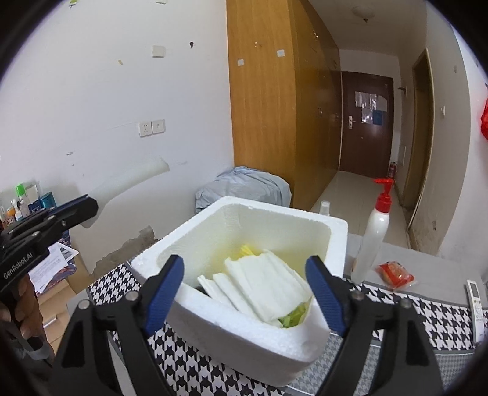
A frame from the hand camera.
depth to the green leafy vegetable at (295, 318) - 161 mm.
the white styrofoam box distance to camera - 91 mm.
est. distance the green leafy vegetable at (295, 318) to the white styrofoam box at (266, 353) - 82 mm.
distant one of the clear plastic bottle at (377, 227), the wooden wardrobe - The wooden wardrobe.
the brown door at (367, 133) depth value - 2745 mm.
